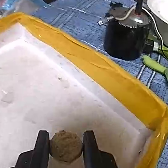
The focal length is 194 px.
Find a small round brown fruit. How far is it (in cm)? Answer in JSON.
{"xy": [66, 148], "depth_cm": 11.4}
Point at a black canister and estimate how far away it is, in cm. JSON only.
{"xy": [125, 37], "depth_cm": 22.1}
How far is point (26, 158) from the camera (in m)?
0.091
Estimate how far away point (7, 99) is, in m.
0.196
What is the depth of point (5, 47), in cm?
24.7
